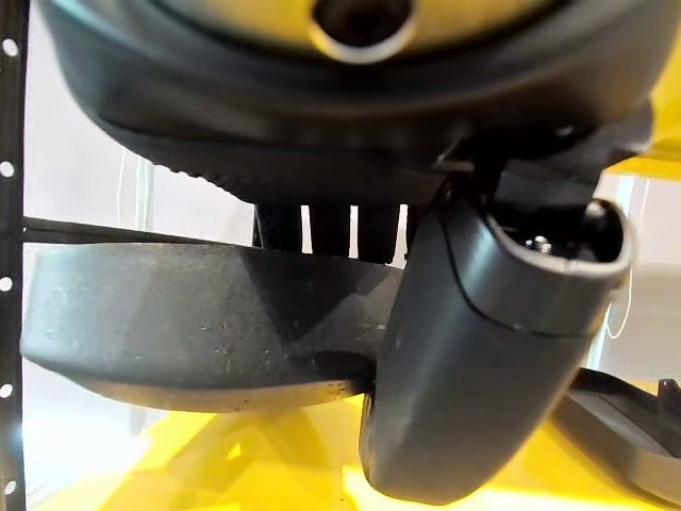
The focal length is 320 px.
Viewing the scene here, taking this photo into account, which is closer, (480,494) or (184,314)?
(184,314)

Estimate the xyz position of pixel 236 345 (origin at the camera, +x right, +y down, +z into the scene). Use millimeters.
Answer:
(-32, 20, 86)

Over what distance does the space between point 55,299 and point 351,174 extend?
9.4 centimetres

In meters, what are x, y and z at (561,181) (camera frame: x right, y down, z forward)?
(0.035, -0.015, 0.055)

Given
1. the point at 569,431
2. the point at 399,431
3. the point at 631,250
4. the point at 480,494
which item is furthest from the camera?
the point at 569,431

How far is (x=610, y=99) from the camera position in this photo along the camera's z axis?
0.048 metres

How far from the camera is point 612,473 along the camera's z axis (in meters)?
0.260

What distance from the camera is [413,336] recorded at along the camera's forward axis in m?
0.067

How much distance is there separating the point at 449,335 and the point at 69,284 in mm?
105

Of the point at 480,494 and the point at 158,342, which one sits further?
the point at 480,494

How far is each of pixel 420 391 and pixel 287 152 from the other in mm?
55

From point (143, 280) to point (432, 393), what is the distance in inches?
3.20

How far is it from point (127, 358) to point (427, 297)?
0.078 m

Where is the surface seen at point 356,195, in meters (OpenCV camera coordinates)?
(0.000, -0.018, 0.078)

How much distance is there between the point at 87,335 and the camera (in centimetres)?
8.7

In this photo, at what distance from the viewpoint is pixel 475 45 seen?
1.71 inches

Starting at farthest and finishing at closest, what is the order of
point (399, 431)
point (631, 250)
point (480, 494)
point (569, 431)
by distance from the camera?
point (569, 431) → point (480, 494) → point (399, 431) → point (631, 250)

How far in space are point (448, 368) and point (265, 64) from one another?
0.060 meters

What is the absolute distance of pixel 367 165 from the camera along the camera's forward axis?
0.204 ft

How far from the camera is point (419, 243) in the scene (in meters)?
0.066

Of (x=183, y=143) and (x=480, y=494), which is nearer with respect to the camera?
(x=183, y=143)

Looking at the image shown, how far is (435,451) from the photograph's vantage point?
74mm

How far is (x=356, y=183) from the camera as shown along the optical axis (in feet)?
0.233
